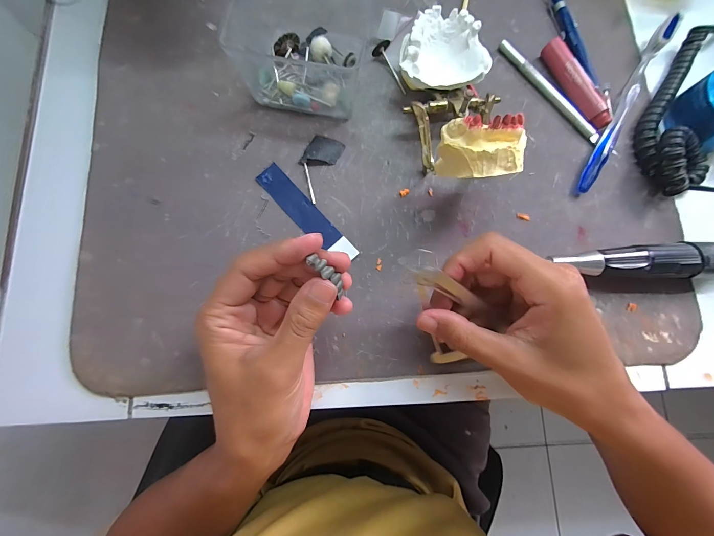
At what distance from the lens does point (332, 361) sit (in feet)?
0.76

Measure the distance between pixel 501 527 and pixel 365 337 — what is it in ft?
3.63

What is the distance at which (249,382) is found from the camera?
0.16 m

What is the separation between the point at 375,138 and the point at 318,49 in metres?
0.09

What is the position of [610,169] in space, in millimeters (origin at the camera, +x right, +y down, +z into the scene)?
(218, -85, 266)

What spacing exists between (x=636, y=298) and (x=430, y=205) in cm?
17.9

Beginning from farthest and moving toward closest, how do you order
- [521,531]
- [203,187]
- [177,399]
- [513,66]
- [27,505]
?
[521,531] > [27,505] > [513,66] > [203,187] > [177,399]

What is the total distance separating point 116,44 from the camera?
0.885 ft

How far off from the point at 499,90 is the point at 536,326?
0.22 meters

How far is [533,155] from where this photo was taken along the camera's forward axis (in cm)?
26.6

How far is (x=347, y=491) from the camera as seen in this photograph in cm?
30.9

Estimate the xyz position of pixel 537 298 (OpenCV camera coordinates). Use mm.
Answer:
(97, 17, 167)

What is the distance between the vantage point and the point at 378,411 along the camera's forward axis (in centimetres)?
49.1

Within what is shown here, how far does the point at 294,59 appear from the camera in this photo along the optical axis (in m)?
0.26

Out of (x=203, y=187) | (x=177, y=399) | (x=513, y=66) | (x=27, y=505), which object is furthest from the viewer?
(x=27, y=505)

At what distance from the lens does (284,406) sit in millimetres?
165

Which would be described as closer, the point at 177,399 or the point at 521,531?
the point at 177,399

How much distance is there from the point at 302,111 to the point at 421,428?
0.46 m

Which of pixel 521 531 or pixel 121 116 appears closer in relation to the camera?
pixel 121 116

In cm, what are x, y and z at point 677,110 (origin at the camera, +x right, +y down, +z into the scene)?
(27.9, -13.7, 27.0)

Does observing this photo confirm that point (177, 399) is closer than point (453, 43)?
Yes

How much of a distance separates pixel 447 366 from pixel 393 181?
0.499ft

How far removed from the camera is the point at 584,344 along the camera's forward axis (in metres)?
0.16
